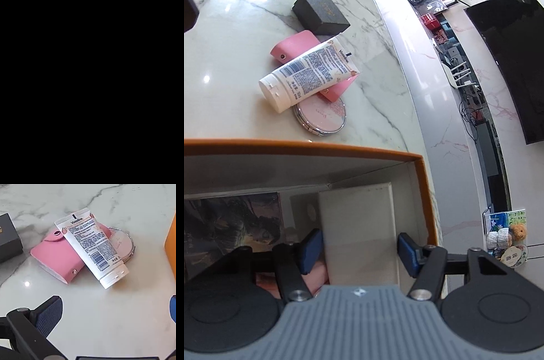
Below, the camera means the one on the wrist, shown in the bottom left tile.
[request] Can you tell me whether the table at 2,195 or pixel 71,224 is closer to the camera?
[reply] pixel 71,224
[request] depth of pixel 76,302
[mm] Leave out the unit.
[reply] 259
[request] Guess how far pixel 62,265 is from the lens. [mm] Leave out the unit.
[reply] 262
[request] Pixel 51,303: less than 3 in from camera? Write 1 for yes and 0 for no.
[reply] 0
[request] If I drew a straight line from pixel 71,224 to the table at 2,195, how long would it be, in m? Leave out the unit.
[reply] 0.229
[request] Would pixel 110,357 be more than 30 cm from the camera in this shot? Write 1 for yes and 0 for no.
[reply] 0
